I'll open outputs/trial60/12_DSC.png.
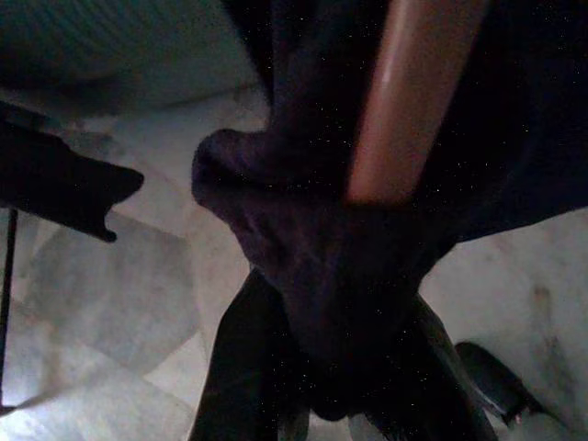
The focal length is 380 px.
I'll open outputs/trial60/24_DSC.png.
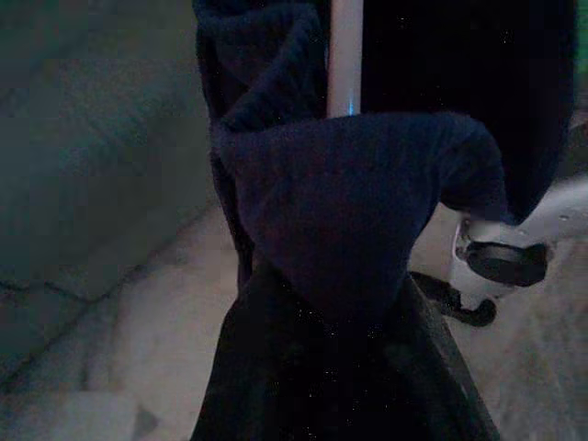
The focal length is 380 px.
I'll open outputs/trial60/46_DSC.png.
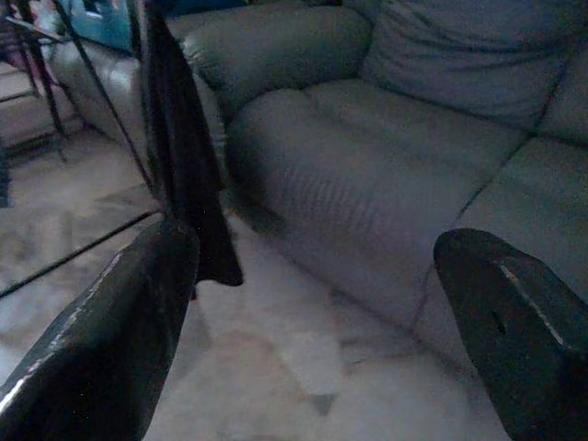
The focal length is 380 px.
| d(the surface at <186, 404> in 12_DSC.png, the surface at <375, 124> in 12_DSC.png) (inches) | 29.8 |
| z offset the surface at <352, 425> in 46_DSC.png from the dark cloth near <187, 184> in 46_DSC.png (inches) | 5.5 |
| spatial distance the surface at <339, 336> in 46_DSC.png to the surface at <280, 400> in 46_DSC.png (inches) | 7.4 |
